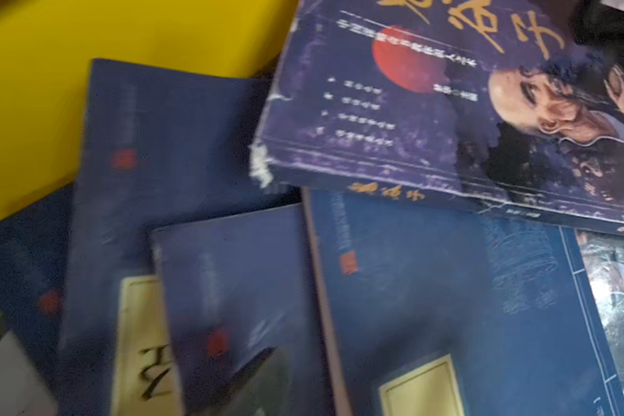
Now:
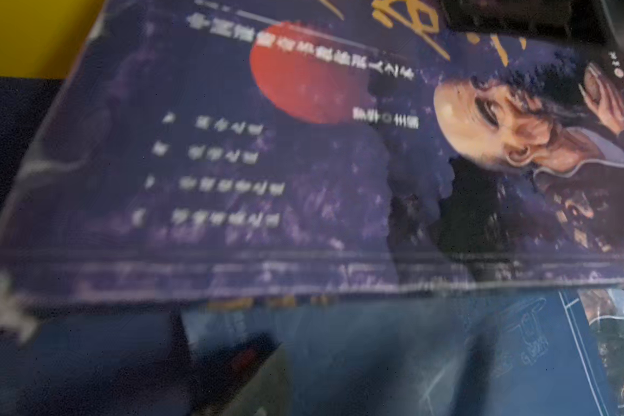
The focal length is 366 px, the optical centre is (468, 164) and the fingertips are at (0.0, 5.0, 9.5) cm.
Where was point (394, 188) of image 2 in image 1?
[460, 136]
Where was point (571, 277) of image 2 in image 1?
[579, 211]
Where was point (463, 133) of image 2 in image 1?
[508, 107]
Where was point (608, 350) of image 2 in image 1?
[619, 321]
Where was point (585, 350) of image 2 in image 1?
[587, 308]
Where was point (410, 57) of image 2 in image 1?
[474, 51]
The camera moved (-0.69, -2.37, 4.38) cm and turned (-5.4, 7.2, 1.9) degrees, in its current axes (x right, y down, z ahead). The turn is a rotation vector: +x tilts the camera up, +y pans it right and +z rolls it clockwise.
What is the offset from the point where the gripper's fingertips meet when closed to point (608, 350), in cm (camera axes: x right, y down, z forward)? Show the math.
In image 1: (619, 321)
Lens distortion: small
Without the rotation = (619, 321) rotated by (5.4, -7.2, -1.9) degrees = (568, 272)
Shift in y = 272 - 350 = -78 px
Pixels from centre = 272 - 164 = 108 px
Depth = (focal length · move down - pixels from centre · move ahead) / shift = (366 · (-2.37) - 108 · 4.38) / (-78) = (-867.42 - 473.04) / (-78) = -1340.46 / (-78) = 17.2 cm
Right of the camera ≈ 6.6 cm
Down from the camera ≈ 8.2 cm
Offset = (right, down, depth) - fingertips = (6.6, 8.2, 17.2) - (0.0, 5.0, 9.5) = (6.6, 3.2, 7.7) cm
Between the fingers? no
